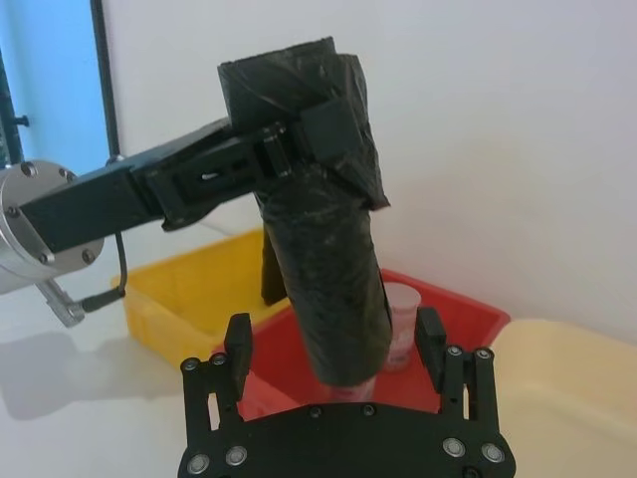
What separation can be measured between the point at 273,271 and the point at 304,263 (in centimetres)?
30.9

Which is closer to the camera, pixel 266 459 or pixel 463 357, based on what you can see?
pixel 266 459

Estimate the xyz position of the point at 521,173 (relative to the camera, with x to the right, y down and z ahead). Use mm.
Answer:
(207, -67, 400)

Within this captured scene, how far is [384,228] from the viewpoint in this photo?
51.4 cm

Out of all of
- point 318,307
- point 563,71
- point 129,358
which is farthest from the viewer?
point 129,358

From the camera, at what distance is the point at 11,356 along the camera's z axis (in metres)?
0.39

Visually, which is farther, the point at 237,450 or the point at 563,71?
the point at 563,71

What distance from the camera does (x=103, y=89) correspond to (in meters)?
0.82

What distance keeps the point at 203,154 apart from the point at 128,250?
0.56 m

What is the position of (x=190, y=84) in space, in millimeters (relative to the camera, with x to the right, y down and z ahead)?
(-223, -266, 668)

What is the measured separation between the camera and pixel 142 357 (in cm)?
39.7

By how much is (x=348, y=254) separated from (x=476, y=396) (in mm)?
72

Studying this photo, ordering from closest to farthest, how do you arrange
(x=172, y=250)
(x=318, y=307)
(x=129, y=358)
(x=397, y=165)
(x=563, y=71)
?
(x=318, y=307), (x=563, y=71), (x=129, y=358), (x=397, y=165), (x=172, y=250)

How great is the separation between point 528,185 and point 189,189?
371 mm

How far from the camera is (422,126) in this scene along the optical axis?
0.45m

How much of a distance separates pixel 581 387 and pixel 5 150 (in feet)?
5.39

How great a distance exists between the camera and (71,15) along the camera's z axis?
86.1cm

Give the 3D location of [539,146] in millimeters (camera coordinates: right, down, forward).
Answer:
(217, -91, 383)

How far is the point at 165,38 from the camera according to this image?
2.217ft

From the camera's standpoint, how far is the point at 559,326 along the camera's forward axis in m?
0.37

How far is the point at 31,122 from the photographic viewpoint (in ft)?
3.92

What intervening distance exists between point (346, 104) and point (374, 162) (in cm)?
3.3

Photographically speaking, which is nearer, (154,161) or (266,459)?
(266,459)
